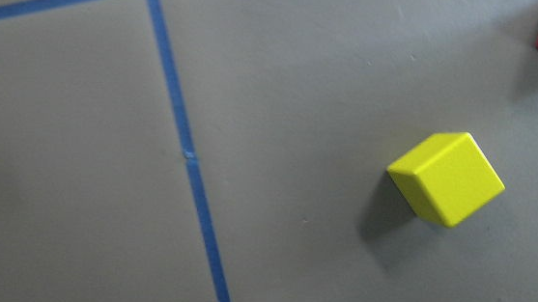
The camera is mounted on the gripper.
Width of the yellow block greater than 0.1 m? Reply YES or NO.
NO
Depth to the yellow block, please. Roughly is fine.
That's 0.31 m.
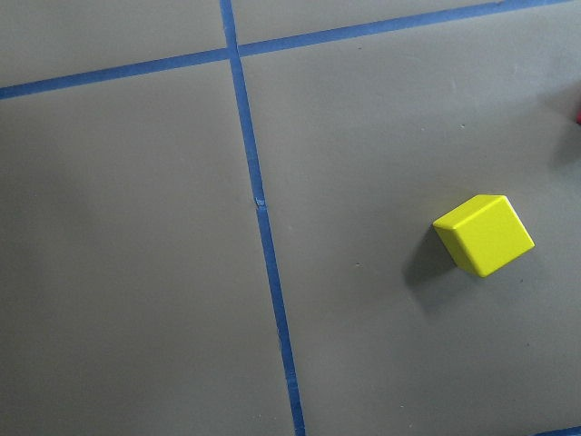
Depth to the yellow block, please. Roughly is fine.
That's 0.33 m.
